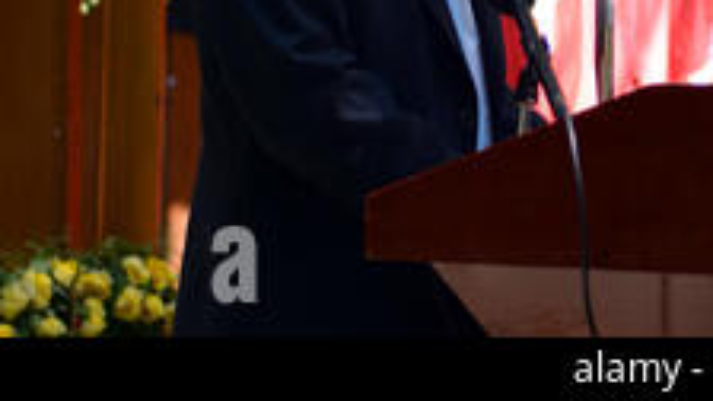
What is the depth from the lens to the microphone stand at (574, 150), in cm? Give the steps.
Edges: (525, 3), (599, 332)
Real size across the line of sight ≈ 38.7 cm
Apparent size = √((599 - 525)² + (332 - 3)²) = 337 px
Focal length ≈ 4710 px
Distance = focal length × real size / apparent size = 4710 × 38.7 / 337 = 540.9 cm
